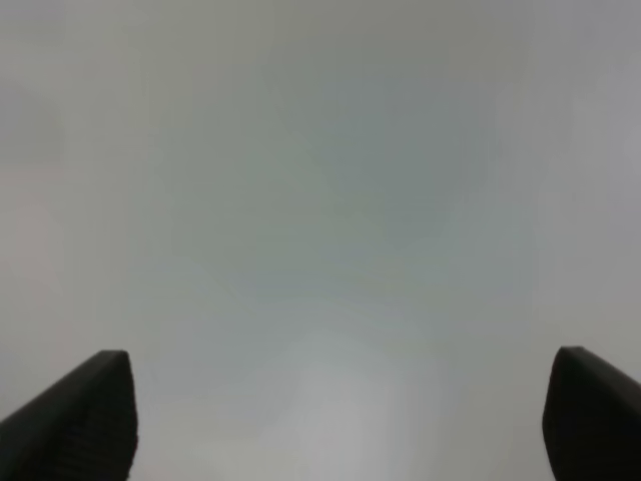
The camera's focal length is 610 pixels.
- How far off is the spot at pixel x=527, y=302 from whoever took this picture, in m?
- 0.270 meters.
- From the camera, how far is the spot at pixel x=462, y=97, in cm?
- 23.5 centimeters.
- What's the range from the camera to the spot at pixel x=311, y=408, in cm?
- 26.4 centimeters.
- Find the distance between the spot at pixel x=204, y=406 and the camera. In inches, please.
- 10.0 inches.
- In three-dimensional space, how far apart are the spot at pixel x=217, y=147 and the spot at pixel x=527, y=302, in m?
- 0.150 meters.
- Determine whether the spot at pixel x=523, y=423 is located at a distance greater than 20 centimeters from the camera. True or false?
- True.
